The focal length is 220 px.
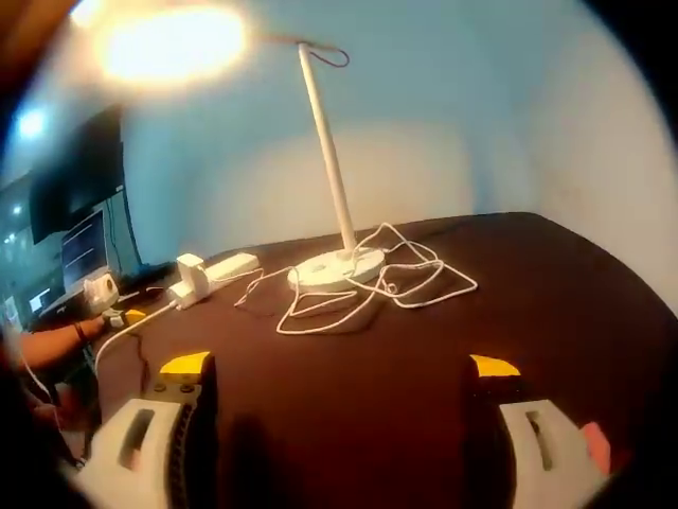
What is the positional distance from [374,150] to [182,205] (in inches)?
43.25

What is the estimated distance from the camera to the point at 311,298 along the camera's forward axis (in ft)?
0.866

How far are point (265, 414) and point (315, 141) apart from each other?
67.6 centimetres

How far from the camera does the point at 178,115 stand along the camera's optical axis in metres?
0.843

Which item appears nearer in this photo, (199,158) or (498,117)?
(498,117)

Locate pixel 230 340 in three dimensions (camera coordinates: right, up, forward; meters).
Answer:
(-0.115, -0.089, 0.202)

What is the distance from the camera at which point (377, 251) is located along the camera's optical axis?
33.9 cm

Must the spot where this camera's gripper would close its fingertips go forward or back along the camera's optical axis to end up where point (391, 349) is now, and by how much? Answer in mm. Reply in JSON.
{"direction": "forward", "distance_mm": 20}

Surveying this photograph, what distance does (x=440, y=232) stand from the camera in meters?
0.416

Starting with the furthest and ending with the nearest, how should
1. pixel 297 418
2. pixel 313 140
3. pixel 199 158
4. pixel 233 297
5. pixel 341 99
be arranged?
pixel 199 158 > pixel 313 140 > pixel 341 99 > pixel 233 297 > pixel 297 418

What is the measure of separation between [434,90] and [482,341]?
0.578 meters

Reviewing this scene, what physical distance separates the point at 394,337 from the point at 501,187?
51.8 centimetres

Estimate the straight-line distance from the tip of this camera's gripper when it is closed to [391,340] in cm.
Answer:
4.1

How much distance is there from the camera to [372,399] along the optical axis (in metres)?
0.109

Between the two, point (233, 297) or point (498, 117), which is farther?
point (498, 117)

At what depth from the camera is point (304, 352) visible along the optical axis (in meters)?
0.167

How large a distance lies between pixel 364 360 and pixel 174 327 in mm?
287

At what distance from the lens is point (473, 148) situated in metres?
0.439

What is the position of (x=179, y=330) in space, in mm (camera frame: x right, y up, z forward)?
(-225, -104, 241)

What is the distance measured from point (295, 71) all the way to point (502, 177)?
70.0 cm

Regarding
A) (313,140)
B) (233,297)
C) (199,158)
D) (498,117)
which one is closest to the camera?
(233,297)

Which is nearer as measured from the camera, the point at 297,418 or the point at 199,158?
the point at 297,418

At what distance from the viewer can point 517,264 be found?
20.4 centimetres

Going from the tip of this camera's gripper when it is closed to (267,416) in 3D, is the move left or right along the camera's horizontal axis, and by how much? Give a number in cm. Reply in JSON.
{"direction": "left", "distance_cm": 5.6}

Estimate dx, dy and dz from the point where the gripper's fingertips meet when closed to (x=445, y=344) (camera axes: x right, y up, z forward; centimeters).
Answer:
(6.2, -0.6, 0.8)

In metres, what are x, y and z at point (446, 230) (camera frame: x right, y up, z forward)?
(0.216, 0.051, 0.417)

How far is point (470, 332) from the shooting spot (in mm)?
137
